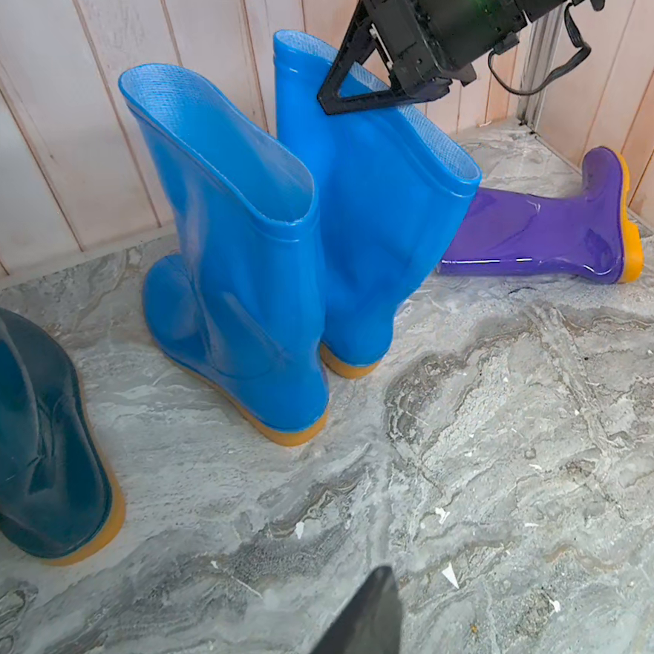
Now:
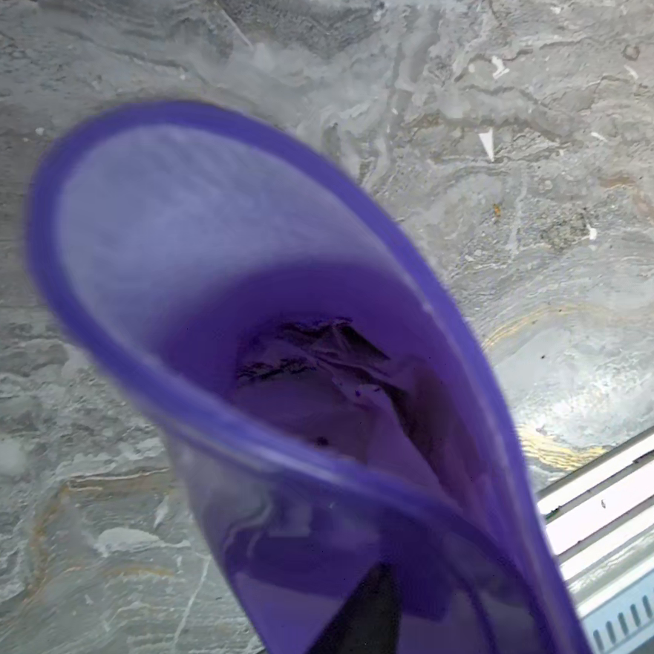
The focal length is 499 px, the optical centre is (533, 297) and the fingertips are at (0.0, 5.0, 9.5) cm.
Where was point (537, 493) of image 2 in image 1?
out of view
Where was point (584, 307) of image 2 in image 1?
out of view
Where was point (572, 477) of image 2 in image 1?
out of view
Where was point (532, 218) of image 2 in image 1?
[504, 619]
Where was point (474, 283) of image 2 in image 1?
out of view
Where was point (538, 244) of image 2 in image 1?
[516, 640]
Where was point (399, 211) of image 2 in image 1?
out of view
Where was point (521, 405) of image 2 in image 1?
out of view
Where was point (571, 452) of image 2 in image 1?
out of view
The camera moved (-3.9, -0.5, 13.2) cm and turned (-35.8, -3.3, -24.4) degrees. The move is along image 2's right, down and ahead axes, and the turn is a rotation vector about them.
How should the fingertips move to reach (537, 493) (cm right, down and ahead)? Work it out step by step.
Same point in image 1: out of view, so can't triangulate
Depth ≈ 34.5 cm
Right of the camera ≈ 0.3 cm
Down from the camera ≈ 12.7 cm
From the fingertips = (right, down, depth) − fingertips = (0.3, 12.7, 34.5) − (0.0, 5.0, 9.5) = (0.3, 7.7, 25.0) cm
Would the fingertips close on that exact spot? no
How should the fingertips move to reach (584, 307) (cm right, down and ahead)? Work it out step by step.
Same point in image 1: out of view, so can't triangulate
Depth ≈ 35.6 cm
Right of the camera = (x − centre x) × depth / focal length = (584 − 533) × 35.6 / 499 = 3.6 cm
Down from the camera = (y − centre y) × depth / focal length = (307 − 297) × 35.6 / 499 = 0.7 cm
From the fingertips = (right, down, depth) − fingertips = (3.6, 0.7, 35.6) − (0.0, 5.0, 9.5) = (3.6, -4.3, 26.1) cm
Would the fingertips close on that exact spot? no
